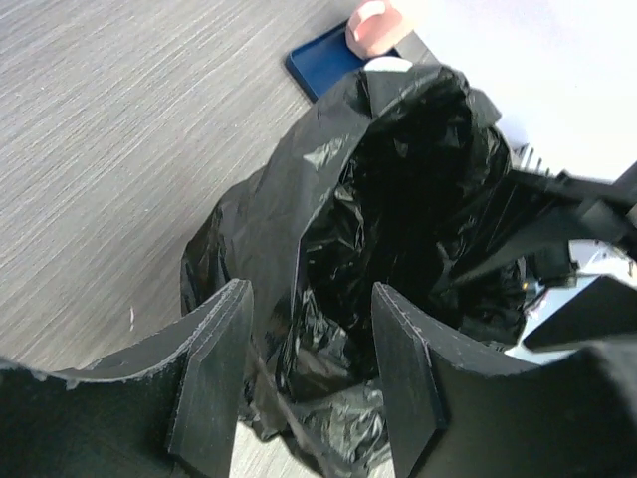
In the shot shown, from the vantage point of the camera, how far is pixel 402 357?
0.092 meters

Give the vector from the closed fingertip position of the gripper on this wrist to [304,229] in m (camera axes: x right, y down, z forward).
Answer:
(-0.004, -0.024, 0.042)

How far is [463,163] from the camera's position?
276 millimetres

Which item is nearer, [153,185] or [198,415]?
[198,415]

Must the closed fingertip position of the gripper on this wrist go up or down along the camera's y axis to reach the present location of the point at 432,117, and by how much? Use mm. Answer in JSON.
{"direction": "up", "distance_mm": 101}

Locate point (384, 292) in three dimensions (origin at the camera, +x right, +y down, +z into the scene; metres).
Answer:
(0.021, 0.017, 0.127)

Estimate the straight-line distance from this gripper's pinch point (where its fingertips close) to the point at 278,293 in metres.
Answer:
0.053

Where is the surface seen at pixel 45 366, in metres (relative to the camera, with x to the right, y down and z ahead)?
(-0.241, 0.110, 0.339)

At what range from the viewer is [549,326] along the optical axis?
0.283 m

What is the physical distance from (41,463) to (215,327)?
0.187 ft

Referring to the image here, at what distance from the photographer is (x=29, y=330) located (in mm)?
339

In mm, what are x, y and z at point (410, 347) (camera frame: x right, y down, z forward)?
(20, 23, 85)

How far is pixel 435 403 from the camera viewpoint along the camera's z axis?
6.8 cm

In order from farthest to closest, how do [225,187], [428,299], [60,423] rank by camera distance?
[225,187]
[428,299]
[60,423]

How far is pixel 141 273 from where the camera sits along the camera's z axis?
395 mm

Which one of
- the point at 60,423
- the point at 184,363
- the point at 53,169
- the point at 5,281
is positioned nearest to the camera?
the point at 60,423

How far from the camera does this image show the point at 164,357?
7.6 centimetres

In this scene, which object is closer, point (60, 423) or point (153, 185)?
point (60, 423)

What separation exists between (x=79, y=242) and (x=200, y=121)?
191mm

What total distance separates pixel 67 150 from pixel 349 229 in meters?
0.306

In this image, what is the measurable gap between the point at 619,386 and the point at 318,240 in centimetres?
23.6

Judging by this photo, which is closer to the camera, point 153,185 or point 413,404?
point 413,404

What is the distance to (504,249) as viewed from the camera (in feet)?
0.786

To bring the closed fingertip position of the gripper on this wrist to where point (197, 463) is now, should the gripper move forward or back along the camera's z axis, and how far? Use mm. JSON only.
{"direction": "back", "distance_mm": 71}

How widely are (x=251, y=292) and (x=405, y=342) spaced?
6.5 cm

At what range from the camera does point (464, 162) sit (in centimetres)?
27.5

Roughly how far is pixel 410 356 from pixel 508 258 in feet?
0.602
